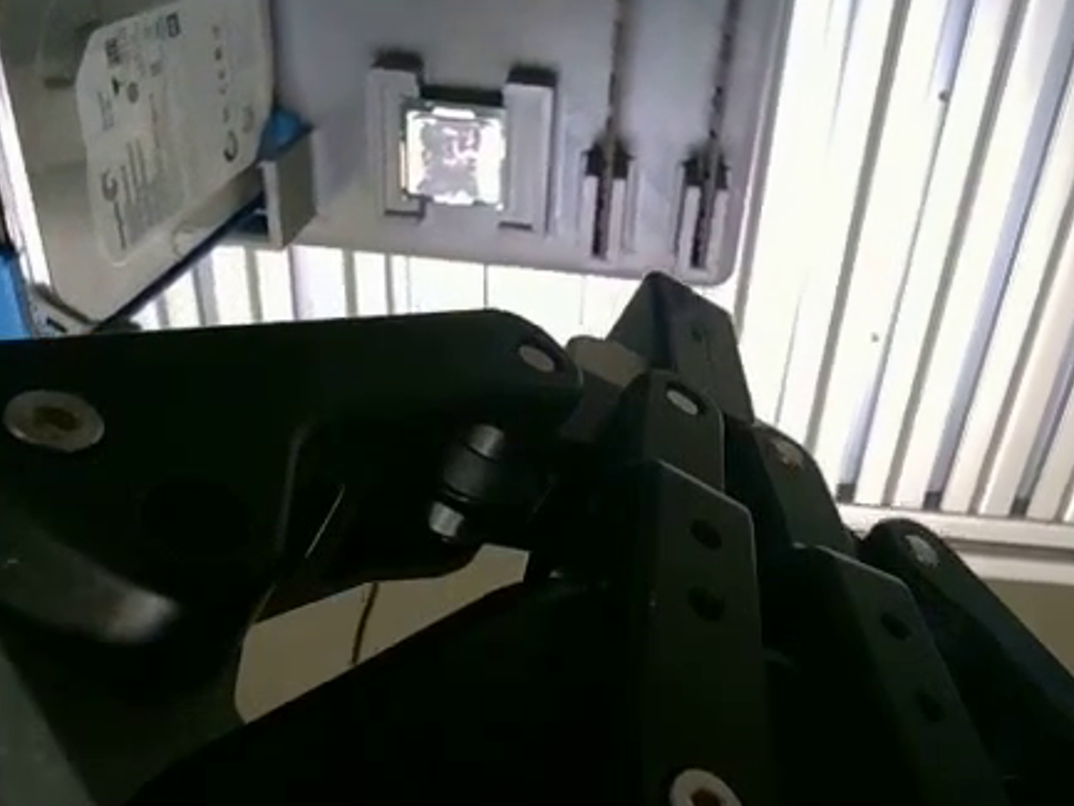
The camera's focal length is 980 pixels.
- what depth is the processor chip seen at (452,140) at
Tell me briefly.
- Roughly 343 mm from the viewpoint.
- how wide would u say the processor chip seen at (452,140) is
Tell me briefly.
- Close to 35 mm.
